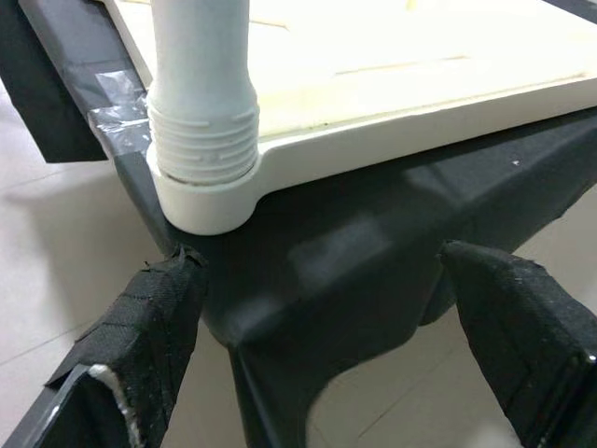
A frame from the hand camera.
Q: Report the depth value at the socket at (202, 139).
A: 15.8 centimetres.
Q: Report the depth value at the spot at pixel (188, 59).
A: 13.8 centimetres.
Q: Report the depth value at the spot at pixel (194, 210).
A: 18.4 centimetres.
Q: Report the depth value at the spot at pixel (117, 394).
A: 6.1 centimetres.
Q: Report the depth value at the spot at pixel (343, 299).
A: 20.4 centimetres.
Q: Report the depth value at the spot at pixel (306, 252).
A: 20.3 centimetres.
